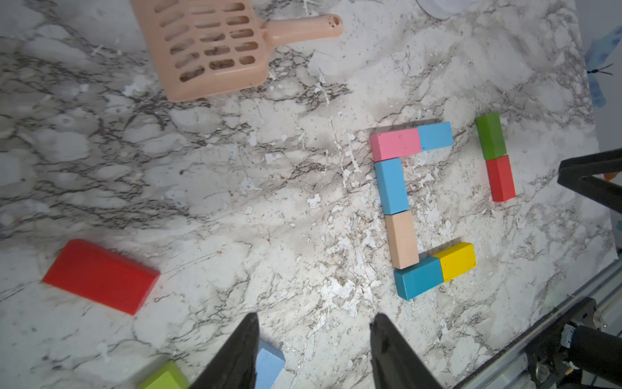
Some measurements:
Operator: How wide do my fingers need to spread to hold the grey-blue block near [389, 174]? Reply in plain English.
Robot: Width-wise, the grey-blue block near [389, 174] comes in at 32 millimetres.
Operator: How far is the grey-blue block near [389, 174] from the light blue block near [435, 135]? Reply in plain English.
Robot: Measured point to point, the grey-blue block near [389, 174] and the light blue block near [435, 135] are 86 millimetres apart.
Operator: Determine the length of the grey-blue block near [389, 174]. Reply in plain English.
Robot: From one end to the other, the grey-blue block near [389, 174] is roughly 58 millimetres.
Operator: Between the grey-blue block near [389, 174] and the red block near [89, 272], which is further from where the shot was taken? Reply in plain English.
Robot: Of the red block near [89, 272] and the grey-blue block near [389, 174], the more distant from the viewpoint is the grey-blue block.
